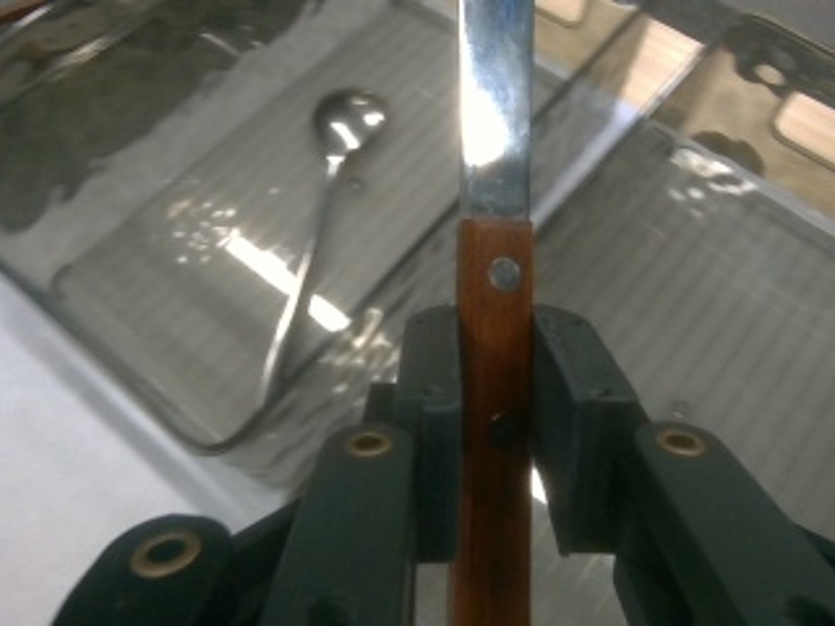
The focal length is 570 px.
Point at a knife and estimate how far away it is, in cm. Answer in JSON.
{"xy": [491, 564], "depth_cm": 8.7}
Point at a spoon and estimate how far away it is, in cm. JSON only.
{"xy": [348, 116], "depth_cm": 29.8}
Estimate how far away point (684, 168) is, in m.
0.29
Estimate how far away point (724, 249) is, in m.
0.27
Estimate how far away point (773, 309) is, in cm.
25.5
